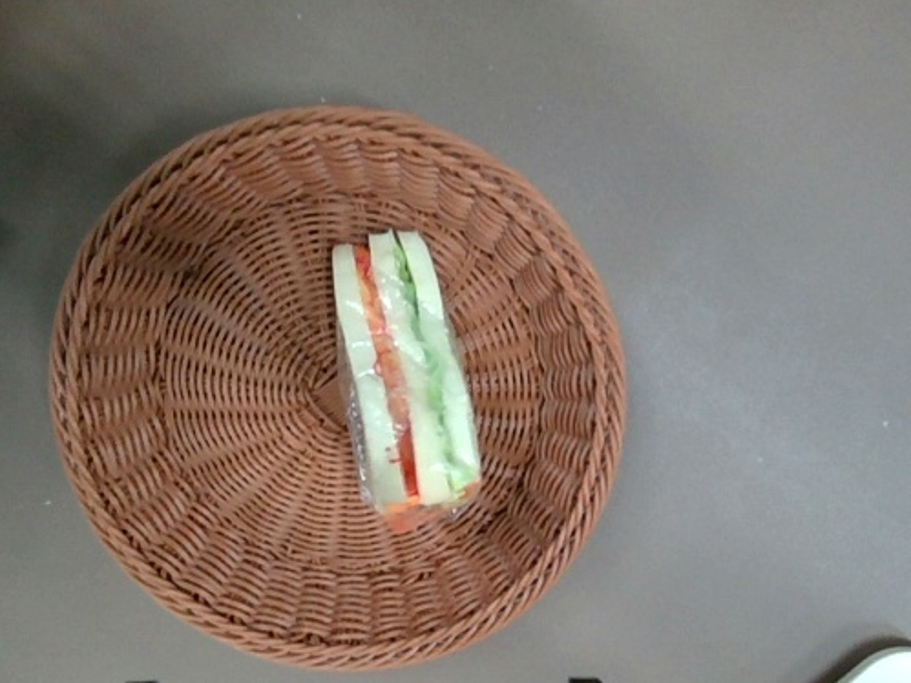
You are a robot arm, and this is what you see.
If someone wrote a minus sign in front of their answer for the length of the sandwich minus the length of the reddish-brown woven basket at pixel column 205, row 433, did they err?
no

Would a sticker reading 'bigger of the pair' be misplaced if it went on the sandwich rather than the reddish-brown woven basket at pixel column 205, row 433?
yes

